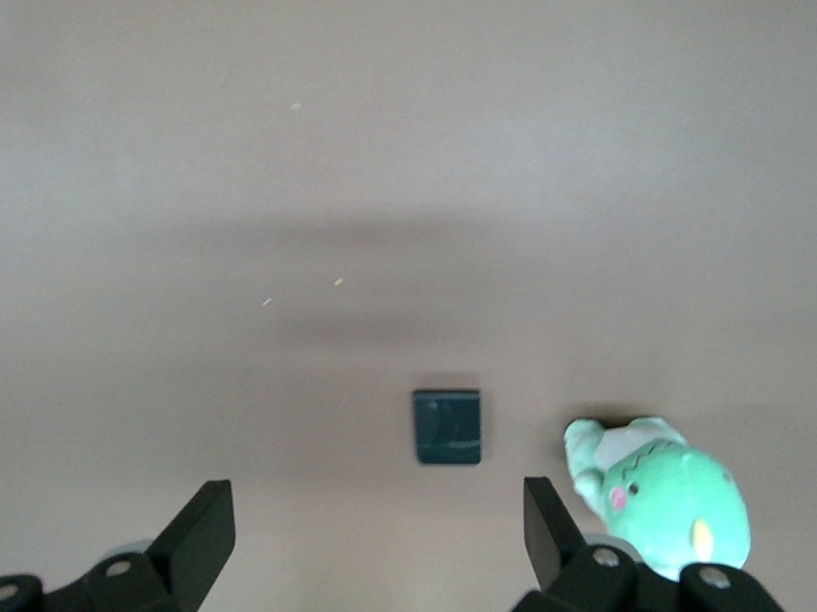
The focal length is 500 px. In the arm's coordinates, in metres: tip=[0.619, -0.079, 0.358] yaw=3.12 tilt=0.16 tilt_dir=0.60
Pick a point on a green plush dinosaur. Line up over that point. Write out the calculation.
Green plush dinosaur: pixel (661, 496)
Going straight down, the gripper lands at: (443, 293)
Error right in the picture ≈ 0.171 m
Error up in the picture ≈ -0.123 m
Picture right, in the arm's axes = (cos(yaw), sin(yaw)) = (cos(3.12), sin(3.12)) = (-1.000, 0.022)
Picture up, in the arm's axes = (-sin(yaw), cos(yaw)) = (-0.022, -1.000)
Move = error right × picture right + error up × picture up = 0.171 × (-1.000, 0.022) + (-0.123) × (-0.022, -1.000) = (-0.168, 0.127) m
Target = tip + move = (0.619, -0.079) + (-0.168, 0.127) = (0.451, 0.048) m
Length of the move = √((-0.168)² + 0.127²) = 0.211 m
Lined up to begin with (within 0.02 m)? 0.211 ≥ 0.02, so no
